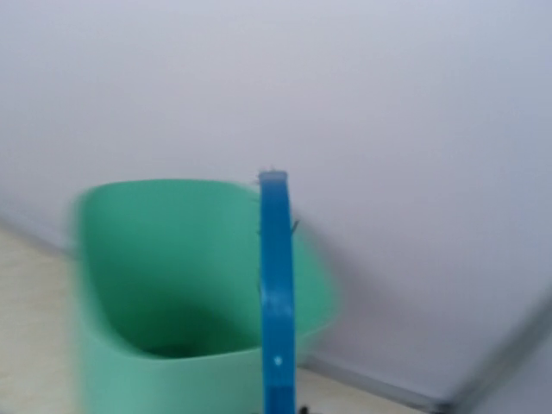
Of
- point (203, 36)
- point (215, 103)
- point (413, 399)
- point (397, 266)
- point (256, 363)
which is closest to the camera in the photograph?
point (256, 363)

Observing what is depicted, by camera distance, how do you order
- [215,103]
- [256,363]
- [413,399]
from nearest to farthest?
1. [256,363]
2. [215,103]
3. [413,399]

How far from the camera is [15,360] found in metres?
0.481

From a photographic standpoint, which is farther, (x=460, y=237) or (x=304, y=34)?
(x=460, y=237)

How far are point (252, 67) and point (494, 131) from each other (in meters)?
0.275

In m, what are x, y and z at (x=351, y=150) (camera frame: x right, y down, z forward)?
(0.091, -0.065, 0.495)

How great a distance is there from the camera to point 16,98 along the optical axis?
565mm

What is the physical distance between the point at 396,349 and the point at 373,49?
16.84 inches

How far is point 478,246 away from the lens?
515mm

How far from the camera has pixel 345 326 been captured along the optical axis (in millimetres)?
621

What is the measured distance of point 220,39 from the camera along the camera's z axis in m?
0.467

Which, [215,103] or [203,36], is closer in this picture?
[203,36]

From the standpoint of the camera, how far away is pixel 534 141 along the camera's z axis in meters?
0.438

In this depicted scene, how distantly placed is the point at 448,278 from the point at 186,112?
39.2cm

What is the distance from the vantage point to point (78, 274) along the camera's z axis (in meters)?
0.303

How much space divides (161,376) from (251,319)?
0.251m

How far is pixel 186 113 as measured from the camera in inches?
20.43

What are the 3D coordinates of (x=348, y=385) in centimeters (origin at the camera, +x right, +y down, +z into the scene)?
(11.4, 26.2, 61.7)

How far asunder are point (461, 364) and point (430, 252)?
0.217 meters

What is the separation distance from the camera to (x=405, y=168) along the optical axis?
490 millimetres

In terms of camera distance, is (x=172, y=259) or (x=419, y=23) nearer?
(x=419, y=23)

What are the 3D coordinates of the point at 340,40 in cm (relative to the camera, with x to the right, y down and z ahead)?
(7.1, -17.4, 43.9)

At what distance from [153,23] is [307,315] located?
36.1cm
